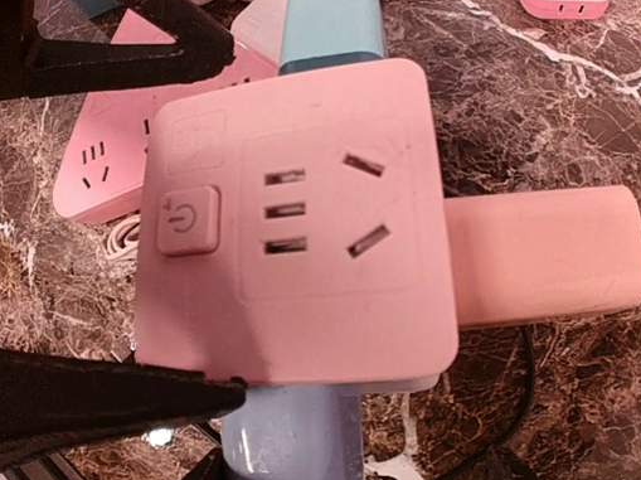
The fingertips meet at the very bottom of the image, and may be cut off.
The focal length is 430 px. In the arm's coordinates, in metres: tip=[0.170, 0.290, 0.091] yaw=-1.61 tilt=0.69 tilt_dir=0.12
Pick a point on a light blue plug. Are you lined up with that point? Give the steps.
Light blue plug: pixel (291, 471)
Where the gripper would land if it went straight down: (363, 472)
Offset right in the image ≈ -0.010 m
Offset up in the image ≈ 0.005 m
Image right, in the arm's axes = (cos(yaw), sin(yaw)) = (cos(-1.61), sin(-1.61)) = (-0.039, -0.999)
Image up, in the arm's axes = (-sin(yaw), cos(yaw)) = (0.999, -0.039)
Move = offset right * image right + offset up * image up = -0.010 * (-0.039, -0.999) + 0.005 * (0.999, -0.039) = (0.005, 0.010) m
Goal = tip + move = (0.170, 0.290) + (0.005, 0.010) = (0.175, 0.300) m
Distance to move = sqrt(0.005^2 + 0.010^2) = 0.011 m
Lined up (within 0.02 m)? 0.011 < 0.02, so yes
